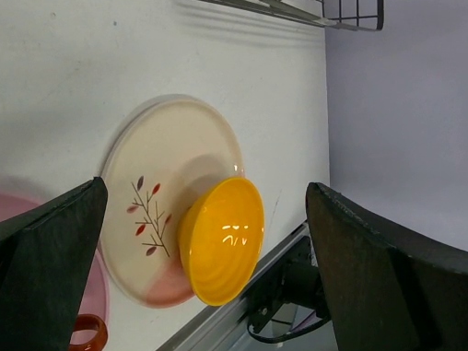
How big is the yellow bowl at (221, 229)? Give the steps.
Real span ≈ 12.0 cm
Edge pixels: (221, 182), (221, 304)
Apparent span = 304 - 182 = 122 px
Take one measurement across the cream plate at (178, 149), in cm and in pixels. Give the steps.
Real span ≈ 20.0 cm
Edge pixels: (123, 291), (201, 103)
Apparent span = √((201 - 123)² + (291 - 103)²) = 204 px
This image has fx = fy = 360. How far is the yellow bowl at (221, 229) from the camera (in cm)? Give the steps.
Depth = focal length × real span / apparent span = 360 × 12.0 / 122 = 35.4 cm
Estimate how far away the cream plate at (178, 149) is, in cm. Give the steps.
Depth = focal length × real span / apparent span = 360 × 20.0 / 204 = 35.3 cm
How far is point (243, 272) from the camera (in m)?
0.392
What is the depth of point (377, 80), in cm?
69.6
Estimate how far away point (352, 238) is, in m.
0.097
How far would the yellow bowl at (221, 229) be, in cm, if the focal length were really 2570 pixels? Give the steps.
Depth = focal length × real span / apparent span = 2570 × 12.0 / 122 = 252.8 cm
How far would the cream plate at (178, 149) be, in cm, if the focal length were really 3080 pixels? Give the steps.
Depth = focal length × real span / apparent span = 3080 × 20.0 / 204 = 302.0 cm
